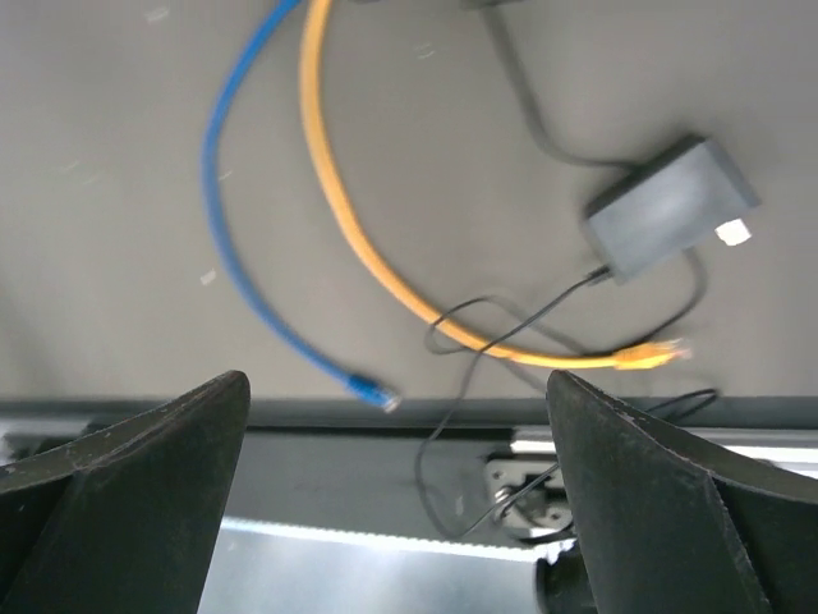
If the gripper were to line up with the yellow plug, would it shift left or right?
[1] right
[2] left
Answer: 1
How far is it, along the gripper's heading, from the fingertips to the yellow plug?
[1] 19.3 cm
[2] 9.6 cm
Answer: 2
